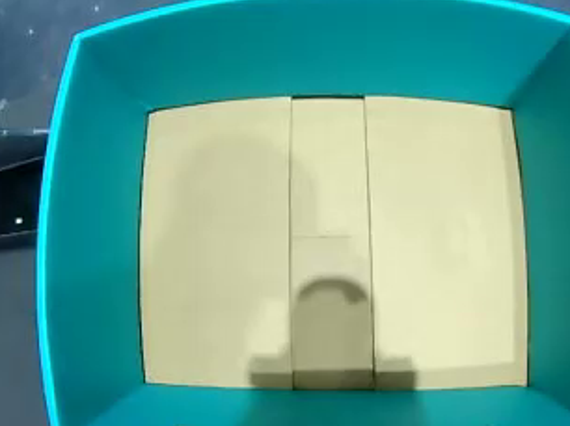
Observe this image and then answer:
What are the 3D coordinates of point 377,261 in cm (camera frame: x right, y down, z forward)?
(7.7, 4.0, 32.2)

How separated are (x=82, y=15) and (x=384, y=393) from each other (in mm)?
587

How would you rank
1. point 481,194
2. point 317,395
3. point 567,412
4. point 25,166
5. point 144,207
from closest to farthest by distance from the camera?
point 567,412
point 317,395
point 481,194
point 144,207
point 25,166

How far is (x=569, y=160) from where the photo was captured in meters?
0.23

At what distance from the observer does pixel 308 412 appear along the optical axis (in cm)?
25.8

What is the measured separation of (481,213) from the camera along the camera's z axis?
318 mm

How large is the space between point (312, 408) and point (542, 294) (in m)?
0.21

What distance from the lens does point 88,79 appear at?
27.1 centimetres

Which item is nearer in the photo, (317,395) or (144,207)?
(317,395)

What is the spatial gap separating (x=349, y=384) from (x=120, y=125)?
0.30m

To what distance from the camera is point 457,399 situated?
0.26m

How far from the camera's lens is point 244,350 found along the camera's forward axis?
32.2 centimetres

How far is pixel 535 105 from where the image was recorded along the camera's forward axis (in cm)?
28.3

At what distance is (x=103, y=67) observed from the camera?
29.1 centimetres

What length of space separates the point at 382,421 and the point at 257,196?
0.21m

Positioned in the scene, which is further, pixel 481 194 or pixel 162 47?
pixel 481 194

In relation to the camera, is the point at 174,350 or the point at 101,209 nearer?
the point at 101,209

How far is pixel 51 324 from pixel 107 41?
0.21 m

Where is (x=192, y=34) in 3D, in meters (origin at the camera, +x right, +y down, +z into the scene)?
(-0.072, -0.136, 0.270)

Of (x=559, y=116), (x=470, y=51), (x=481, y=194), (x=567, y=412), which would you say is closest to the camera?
(x=567, y=412)

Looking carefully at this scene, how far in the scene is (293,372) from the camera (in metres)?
0.31

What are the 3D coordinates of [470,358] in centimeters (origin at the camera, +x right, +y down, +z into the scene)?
(15.8, 12.1, 29.4)
